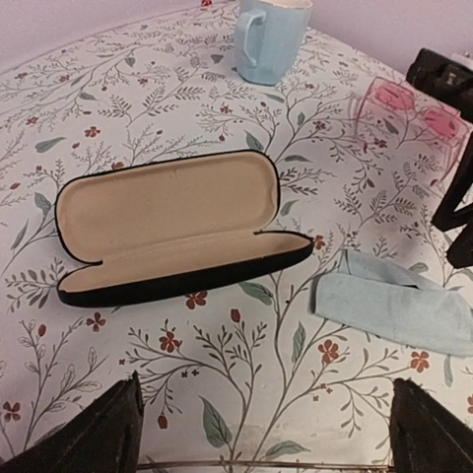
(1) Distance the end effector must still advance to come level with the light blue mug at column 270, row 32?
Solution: 31.7 cm
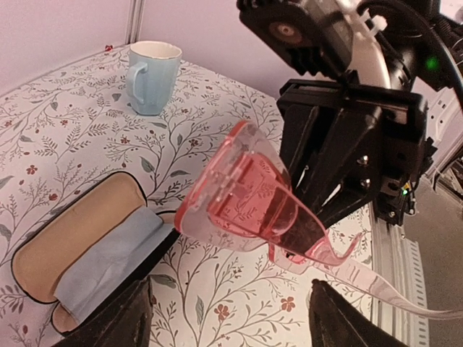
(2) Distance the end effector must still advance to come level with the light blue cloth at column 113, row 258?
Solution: 8.2 cm
